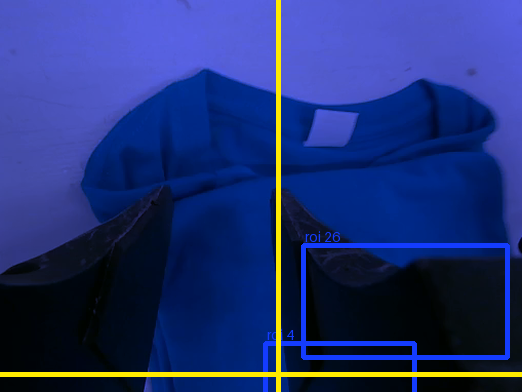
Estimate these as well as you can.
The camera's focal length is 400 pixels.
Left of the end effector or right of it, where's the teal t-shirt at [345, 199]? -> I'd say right.
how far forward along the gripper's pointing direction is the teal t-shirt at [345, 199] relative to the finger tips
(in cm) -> Something like 2.9 cm.
